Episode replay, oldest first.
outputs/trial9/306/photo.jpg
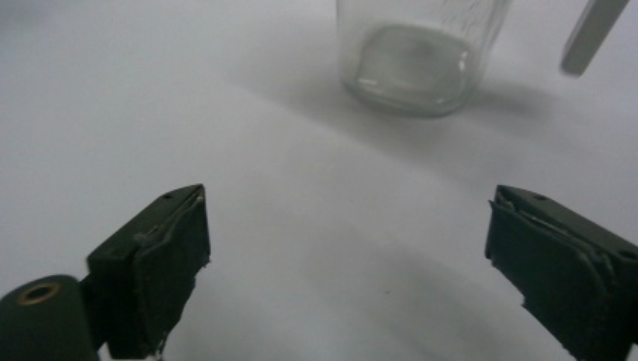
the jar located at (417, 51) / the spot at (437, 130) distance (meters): 0.064
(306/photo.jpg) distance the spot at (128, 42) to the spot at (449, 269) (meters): 0.251
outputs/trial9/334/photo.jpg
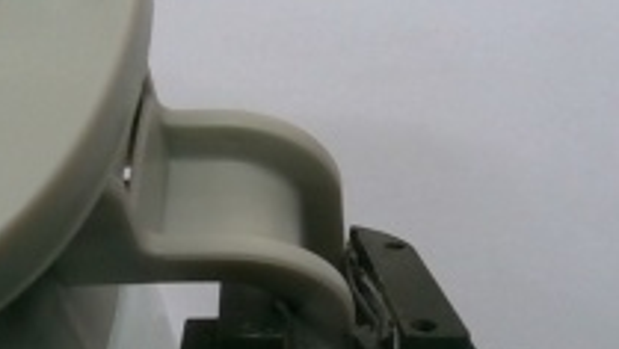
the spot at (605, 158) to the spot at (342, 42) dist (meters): 0.095
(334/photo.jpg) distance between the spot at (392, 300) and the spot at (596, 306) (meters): 0.108
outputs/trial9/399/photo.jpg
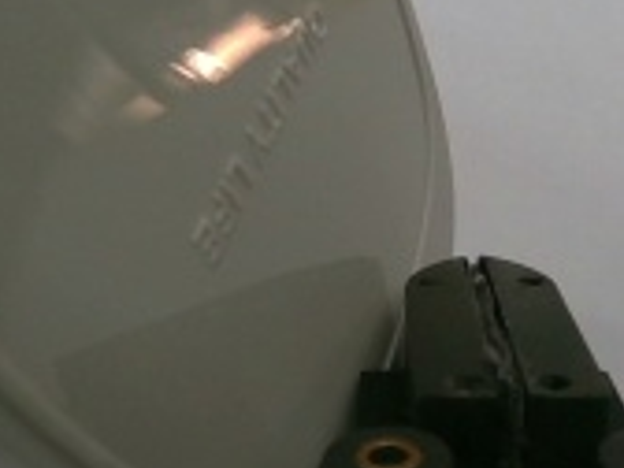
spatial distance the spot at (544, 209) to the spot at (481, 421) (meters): 0.177
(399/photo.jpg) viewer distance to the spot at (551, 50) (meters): 0.294
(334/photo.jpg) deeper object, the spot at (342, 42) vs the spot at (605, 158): spot at (342, 42)
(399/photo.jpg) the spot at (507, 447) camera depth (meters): 0.080
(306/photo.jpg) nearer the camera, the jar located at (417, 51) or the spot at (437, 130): spot at (437, 130)
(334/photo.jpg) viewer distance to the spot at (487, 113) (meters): 0.215
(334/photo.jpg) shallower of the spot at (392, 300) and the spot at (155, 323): spot at (392, 300)
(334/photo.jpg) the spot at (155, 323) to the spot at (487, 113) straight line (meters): 0.123
